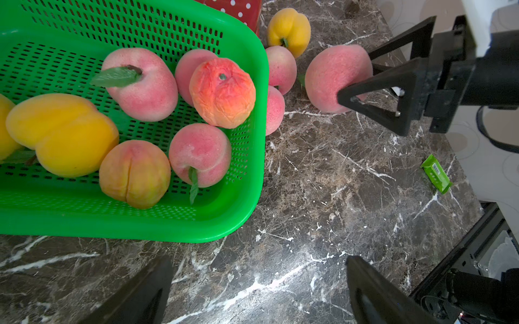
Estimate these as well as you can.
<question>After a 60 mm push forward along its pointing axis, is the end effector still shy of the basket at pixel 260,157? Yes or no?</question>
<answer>yes</answer>
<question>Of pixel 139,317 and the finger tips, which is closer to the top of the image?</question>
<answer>the finger tips</answer>
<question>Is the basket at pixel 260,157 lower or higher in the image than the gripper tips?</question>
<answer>higher</answer>
